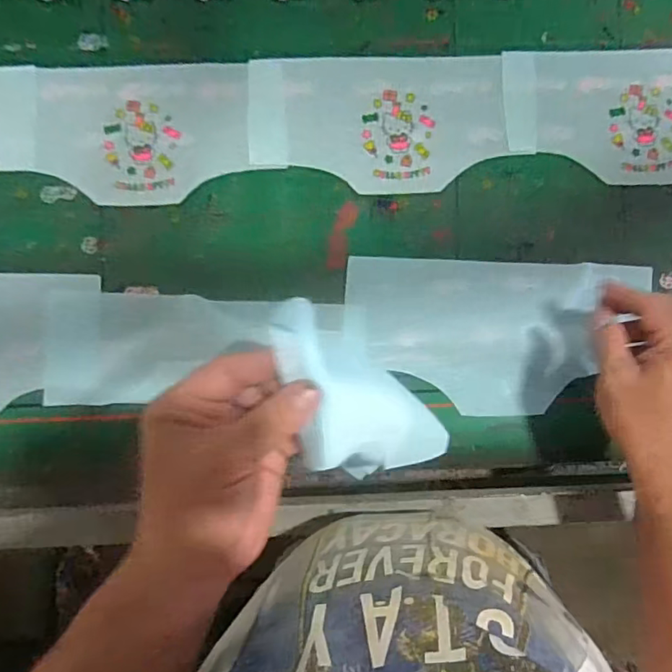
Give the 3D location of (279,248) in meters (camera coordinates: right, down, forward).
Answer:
(-0.046, -0.079, 0.551)

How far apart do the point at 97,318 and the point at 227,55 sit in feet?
0.969

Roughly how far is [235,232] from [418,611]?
396 mm

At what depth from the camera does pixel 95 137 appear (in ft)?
1.987

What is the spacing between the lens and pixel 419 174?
55.4 cm

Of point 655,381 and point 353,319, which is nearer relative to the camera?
point 655,381

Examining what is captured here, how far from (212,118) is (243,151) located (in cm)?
4.3

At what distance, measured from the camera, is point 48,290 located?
23.23 inches

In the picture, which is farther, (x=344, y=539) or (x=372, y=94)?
(x=372, y=94)

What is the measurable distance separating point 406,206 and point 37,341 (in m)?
0.382

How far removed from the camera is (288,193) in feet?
1.852

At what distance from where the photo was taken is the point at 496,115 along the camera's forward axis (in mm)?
547

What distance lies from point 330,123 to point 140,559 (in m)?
0.445

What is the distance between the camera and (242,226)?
56.0cm

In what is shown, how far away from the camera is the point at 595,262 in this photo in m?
0.516

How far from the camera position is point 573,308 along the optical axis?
1.602 feet

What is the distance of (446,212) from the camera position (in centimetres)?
53.8

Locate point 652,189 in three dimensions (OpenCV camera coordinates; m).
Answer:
(0.323, -0.147, 0.509)

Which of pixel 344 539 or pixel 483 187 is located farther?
pixel 483 187

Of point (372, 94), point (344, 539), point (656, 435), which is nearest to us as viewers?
point (656, 435)

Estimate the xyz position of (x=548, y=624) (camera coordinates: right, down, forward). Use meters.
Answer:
(0.149, 0.202, 0.321)

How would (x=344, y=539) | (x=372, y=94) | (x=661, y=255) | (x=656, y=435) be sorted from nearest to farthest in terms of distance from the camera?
(x=656, y=435)
(x=344, y=539)
(x=661, y=255)
(x=372, y=94)

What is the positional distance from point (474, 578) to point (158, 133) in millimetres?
516
